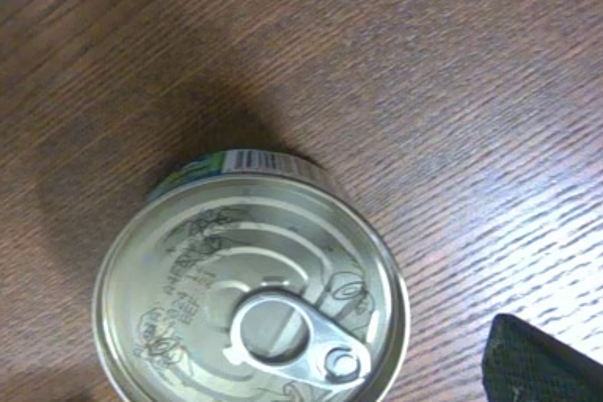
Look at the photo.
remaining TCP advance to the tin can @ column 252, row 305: 2.4 cm.
